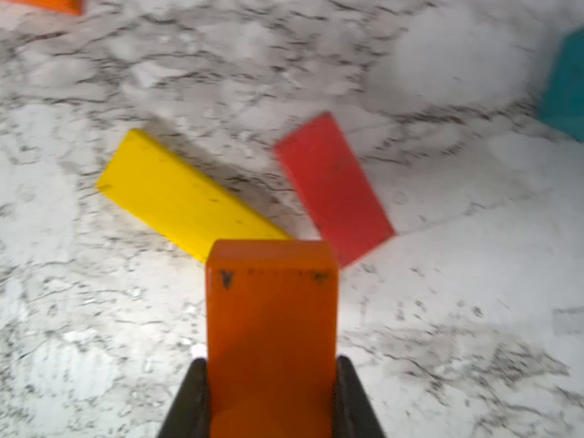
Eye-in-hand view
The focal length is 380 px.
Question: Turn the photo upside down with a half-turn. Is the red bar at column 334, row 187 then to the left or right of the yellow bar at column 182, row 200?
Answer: left

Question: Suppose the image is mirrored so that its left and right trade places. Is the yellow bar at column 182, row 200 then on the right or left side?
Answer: right

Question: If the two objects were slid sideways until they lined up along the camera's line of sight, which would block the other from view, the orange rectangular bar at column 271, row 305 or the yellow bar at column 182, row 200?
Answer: the orange rectangular bar

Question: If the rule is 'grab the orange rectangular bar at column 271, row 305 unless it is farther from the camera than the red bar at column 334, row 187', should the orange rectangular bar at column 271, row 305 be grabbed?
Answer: yes

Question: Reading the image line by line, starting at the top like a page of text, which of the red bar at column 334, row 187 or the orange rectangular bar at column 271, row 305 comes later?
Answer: the orange rectangular bar

